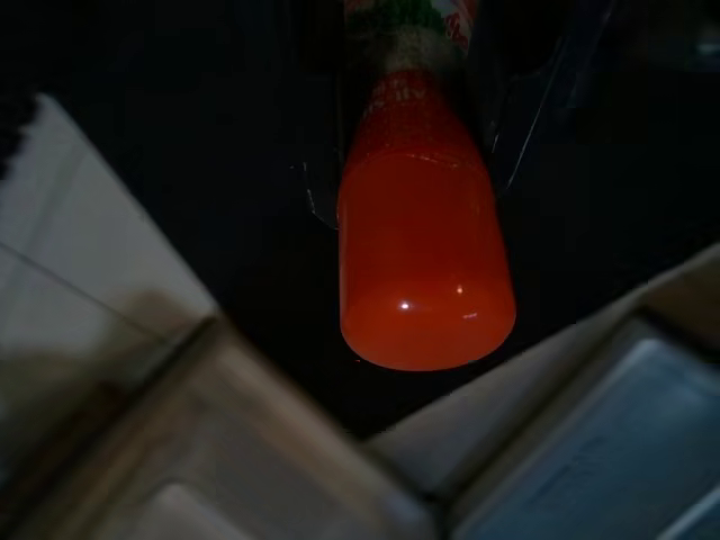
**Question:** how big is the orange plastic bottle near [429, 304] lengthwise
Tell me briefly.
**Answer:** I'd put the orange plastic bottle near [429, 304] at 5 cm.

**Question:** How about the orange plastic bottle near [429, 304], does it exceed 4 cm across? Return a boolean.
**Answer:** false

